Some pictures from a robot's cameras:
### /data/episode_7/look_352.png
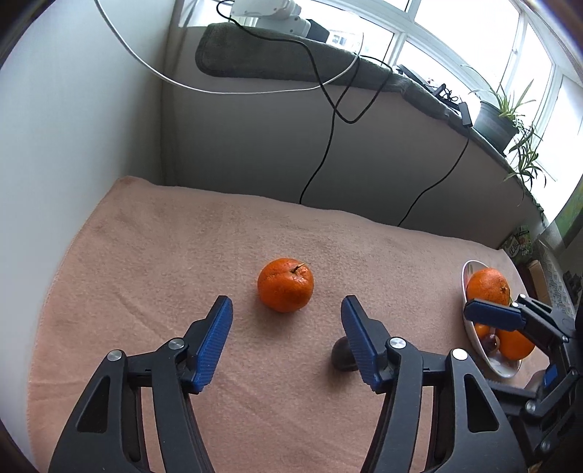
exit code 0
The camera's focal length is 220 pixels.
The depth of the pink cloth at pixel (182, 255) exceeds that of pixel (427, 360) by 109 mm.
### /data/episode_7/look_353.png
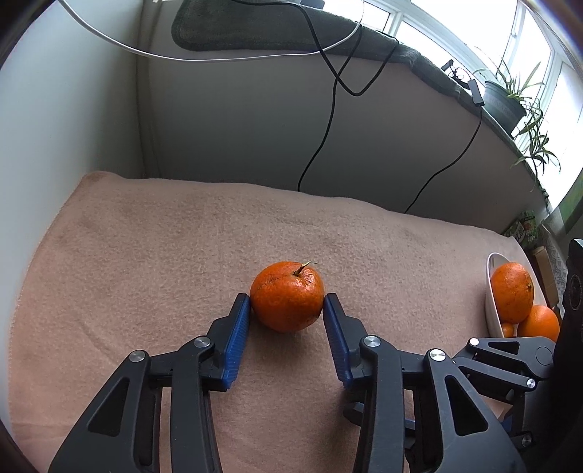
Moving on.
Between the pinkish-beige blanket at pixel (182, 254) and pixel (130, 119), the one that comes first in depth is the pinkish-beige blanket at pixel (182, 254).
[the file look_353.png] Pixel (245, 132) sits 280 mm from the camera.
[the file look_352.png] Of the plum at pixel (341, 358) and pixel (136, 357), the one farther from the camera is the plum at pixel (341, 358).
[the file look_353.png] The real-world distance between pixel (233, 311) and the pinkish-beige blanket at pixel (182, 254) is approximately 62 mm.
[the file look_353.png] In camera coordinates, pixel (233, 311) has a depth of 99 mm.
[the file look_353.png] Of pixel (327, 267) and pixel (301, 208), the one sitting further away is pixel (301, 208).
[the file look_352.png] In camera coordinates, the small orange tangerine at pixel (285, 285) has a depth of 147 mm.
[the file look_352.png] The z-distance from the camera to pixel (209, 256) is 179 mm.
